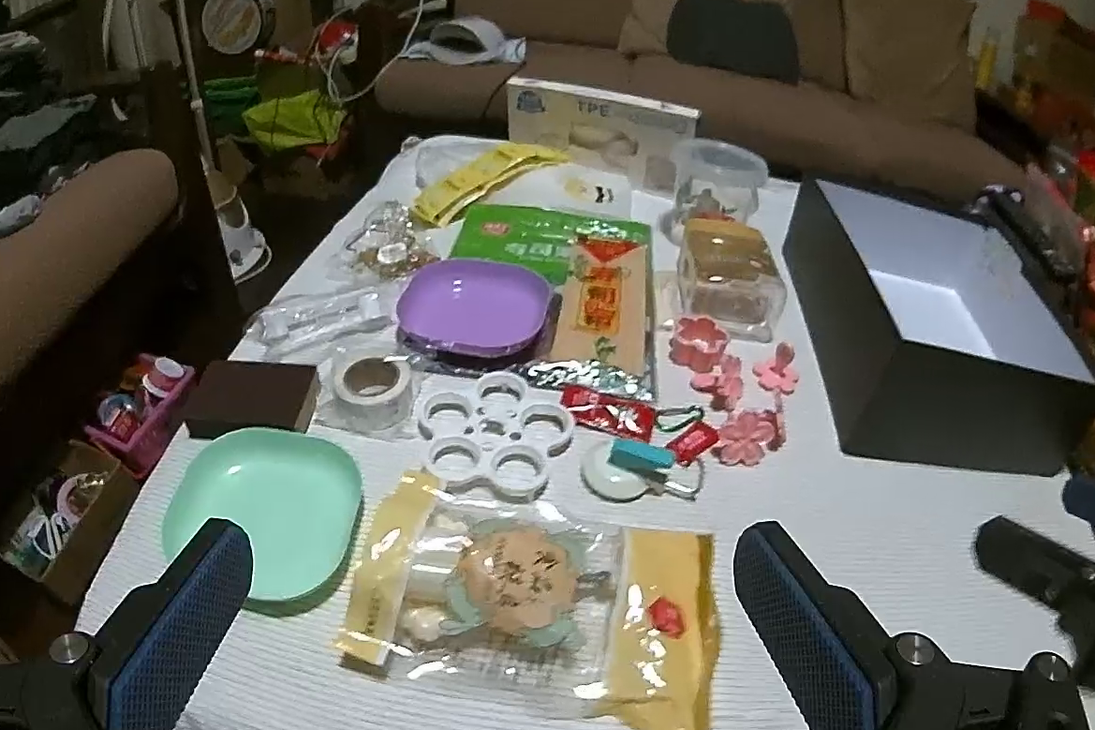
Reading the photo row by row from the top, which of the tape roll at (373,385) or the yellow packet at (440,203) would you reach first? The yellow packet
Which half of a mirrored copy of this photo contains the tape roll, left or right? Right
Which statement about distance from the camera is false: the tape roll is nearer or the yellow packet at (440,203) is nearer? The yellow packet is nearer
